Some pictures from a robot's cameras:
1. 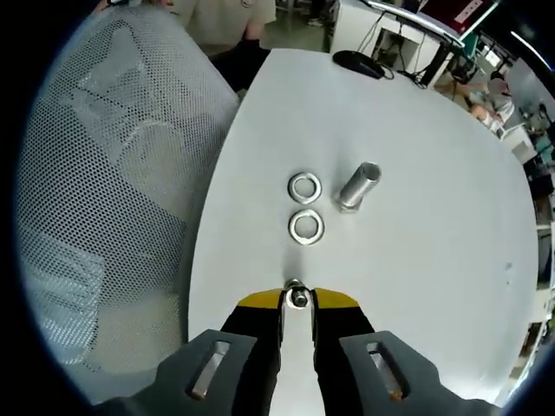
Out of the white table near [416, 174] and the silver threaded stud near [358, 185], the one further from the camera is the white table.
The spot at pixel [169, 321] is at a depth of 16.4 cm.
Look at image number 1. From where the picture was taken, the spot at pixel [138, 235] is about 13.8 cm away.
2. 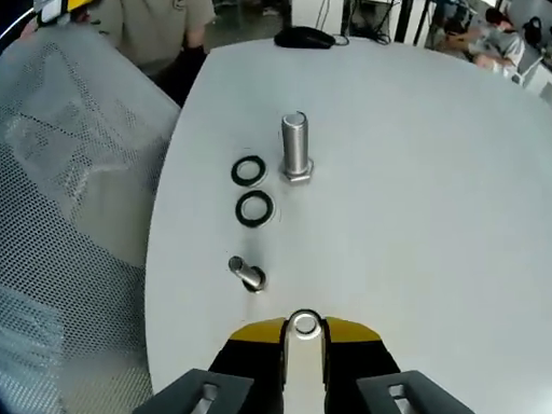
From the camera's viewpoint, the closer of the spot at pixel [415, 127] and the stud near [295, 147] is the stud near [295, 147].
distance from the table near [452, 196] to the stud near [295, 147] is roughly 17.3 cm
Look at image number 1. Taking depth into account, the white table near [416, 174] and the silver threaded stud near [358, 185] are 14.0 cm apart.
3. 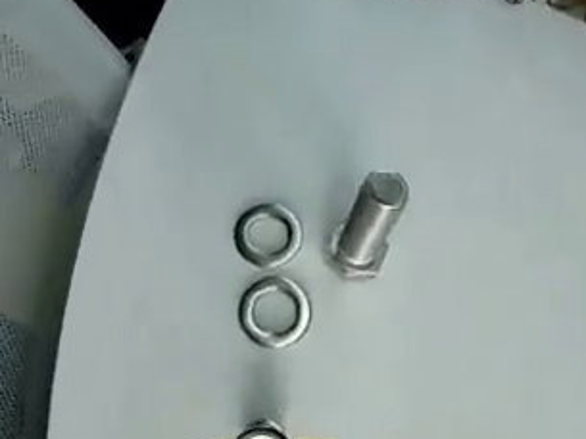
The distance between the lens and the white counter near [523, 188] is 24.9 cm.
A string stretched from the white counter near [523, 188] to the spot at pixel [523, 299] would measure 8.1 cm.
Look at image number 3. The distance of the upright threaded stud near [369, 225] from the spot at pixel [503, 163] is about 15.4 cm.
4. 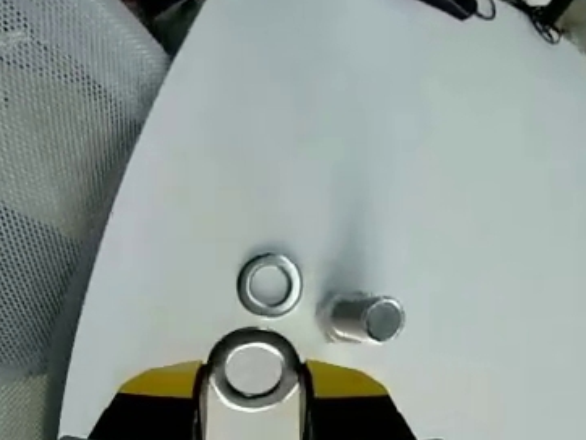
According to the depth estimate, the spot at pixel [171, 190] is 19.9 cm from the camera.
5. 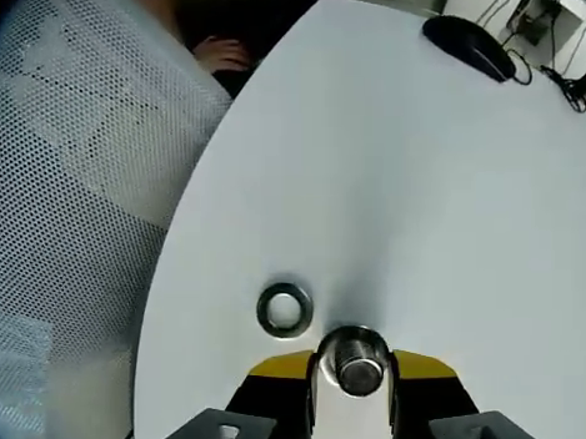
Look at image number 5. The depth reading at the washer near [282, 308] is 16.1 cm.
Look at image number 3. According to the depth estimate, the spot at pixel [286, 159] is 24.1 cm from the camera.
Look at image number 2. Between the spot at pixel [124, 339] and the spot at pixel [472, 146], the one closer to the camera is the spot at pixel [124, 339].
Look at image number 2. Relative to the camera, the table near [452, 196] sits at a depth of 18.7 cm.
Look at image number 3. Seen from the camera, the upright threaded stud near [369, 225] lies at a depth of 16.7 cm.
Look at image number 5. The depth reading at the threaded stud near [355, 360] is 8.8 cm.
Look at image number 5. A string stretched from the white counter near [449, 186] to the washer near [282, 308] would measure 14.6 cm.
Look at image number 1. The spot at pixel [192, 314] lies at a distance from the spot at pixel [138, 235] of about 10.0 cm.
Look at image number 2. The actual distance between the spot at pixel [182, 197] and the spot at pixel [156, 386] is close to 18.7 cm.
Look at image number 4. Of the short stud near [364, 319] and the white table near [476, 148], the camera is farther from the white table.
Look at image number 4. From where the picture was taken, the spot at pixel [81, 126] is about 18.8 cm away.
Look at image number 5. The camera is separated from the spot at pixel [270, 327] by 15.8 cm.
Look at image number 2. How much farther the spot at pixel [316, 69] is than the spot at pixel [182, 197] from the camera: 8.6 cm.
